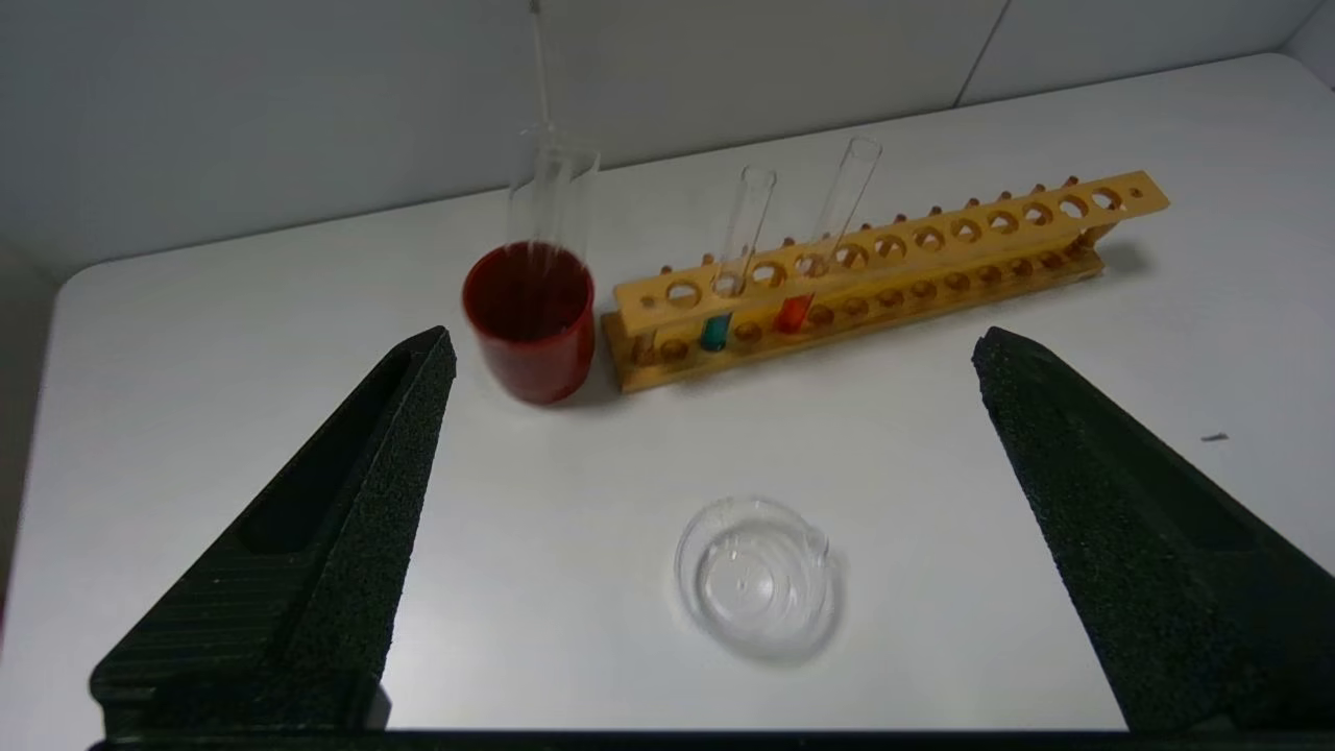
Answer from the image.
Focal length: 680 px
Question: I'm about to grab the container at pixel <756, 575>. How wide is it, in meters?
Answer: 0.112 m

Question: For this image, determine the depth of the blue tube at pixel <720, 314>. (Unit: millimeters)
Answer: 431 mm

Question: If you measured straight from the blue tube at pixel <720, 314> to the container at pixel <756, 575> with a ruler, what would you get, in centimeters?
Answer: 16.8 cm

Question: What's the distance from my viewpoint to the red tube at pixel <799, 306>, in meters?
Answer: 0.481 m

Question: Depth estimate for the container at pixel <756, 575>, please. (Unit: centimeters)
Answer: 43.0 cm

